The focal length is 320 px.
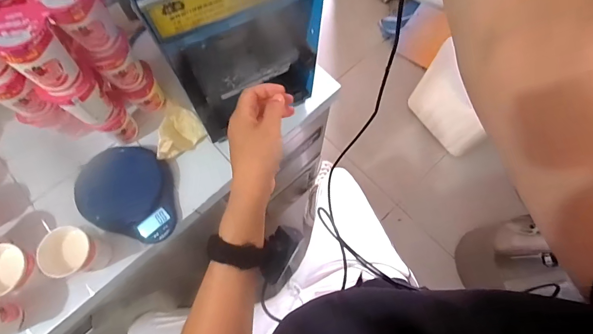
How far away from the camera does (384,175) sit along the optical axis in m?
1.38

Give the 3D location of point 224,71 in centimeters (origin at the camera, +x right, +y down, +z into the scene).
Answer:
(-11.1, -14.7, 49.5)

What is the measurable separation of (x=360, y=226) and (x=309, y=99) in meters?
0.32

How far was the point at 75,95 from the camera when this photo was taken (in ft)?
1.40

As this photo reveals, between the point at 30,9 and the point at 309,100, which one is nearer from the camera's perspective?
the point at 30,9

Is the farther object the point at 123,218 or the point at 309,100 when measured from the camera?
the point at 309,100

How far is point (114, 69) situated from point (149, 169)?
168 millimetres

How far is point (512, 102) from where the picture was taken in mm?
221

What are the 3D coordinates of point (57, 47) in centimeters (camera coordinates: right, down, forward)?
(-28.3, -14.1, 38.2)

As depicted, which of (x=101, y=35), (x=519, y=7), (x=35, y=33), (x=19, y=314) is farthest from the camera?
(x=19, y=314)

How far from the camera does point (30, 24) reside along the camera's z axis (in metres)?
0.35

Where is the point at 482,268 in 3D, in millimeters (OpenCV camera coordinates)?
(652, 356, 1131)

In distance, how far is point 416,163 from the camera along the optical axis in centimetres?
134.4

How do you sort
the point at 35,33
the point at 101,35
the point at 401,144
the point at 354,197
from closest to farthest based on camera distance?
1. the point at 35,33
2. the point at 101,35
3. the point at 354,197
4. the point at 401,144

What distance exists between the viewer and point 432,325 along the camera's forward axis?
0.808 ft

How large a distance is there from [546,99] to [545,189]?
6.0 centimetres

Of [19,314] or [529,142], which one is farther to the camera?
[19,314]

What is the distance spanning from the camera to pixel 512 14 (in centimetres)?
21.8

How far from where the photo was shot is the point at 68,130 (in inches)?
21.53

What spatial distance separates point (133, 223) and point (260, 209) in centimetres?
27.5

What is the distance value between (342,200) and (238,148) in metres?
0.47

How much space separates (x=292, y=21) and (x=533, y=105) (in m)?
0.39

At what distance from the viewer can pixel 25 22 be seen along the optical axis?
0.36 m
